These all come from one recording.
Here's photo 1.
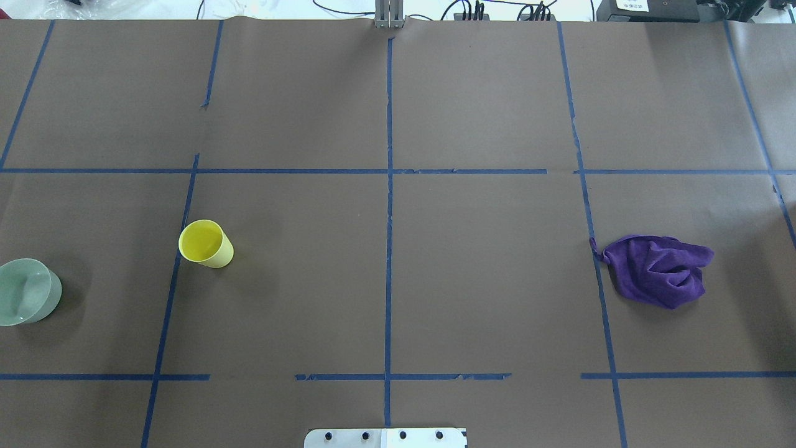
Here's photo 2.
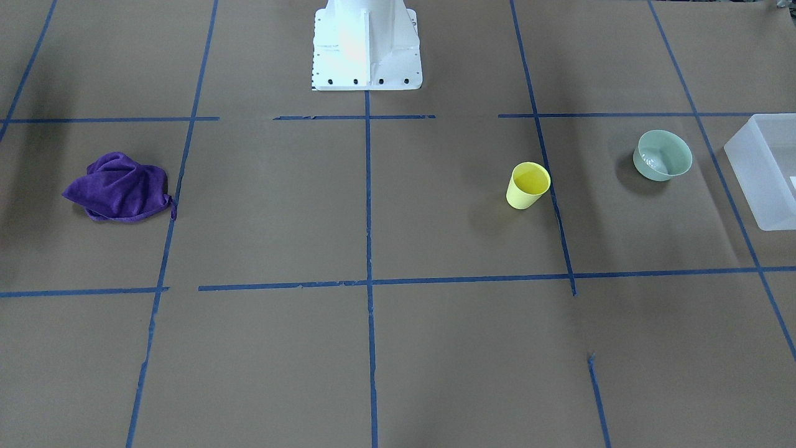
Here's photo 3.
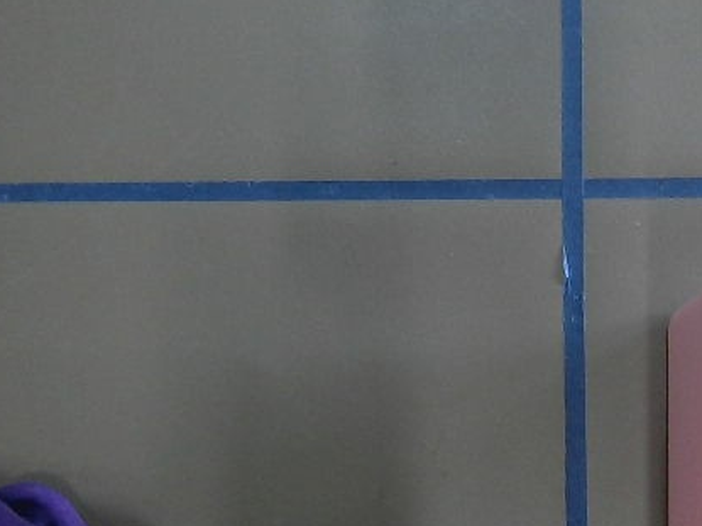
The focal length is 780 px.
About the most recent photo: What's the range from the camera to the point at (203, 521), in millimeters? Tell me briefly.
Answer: About 382 millimetres.
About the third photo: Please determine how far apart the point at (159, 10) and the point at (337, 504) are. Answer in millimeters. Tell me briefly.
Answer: Somewhere around 265 millimetres.
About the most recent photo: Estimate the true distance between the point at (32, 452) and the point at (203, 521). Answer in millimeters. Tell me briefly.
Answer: 93 millimetres
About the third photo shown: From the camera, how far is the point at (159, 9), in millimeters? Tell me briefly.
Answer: 413 millimetres.
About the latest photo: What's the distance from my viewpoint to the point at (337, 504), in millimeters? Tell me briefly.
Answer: 374 millimetres from the camera.
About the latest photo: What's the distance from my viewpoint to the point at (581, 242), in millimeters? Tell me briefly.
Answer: About 371 millimetres from the camera.
